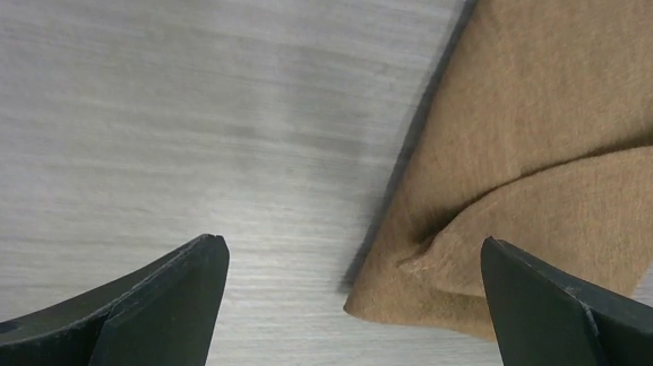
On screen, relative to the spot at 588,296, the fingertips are higher.
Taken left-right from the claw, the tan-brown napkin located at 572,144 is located 15 centimeters to the right.
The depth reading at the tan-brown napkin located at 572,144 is 30 centimeters.
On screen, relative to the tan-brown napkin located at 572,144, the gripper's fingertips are lower.
